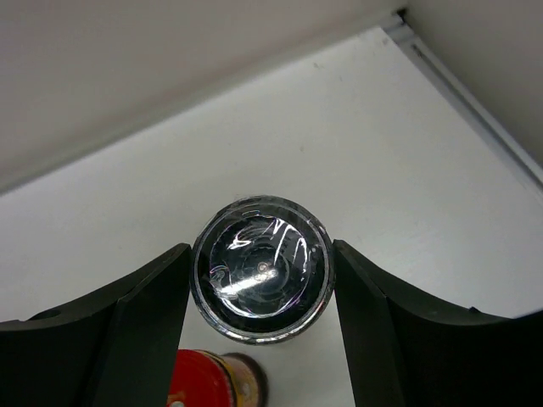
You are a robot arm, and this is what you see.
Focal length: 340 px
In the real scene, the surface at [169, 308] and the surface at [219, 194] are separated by 305 millimeters, point to point.
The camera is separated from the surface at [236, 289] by 139 millimeters.
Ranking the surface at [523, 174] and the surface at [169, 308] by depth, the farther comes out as the surface at [523, 174].
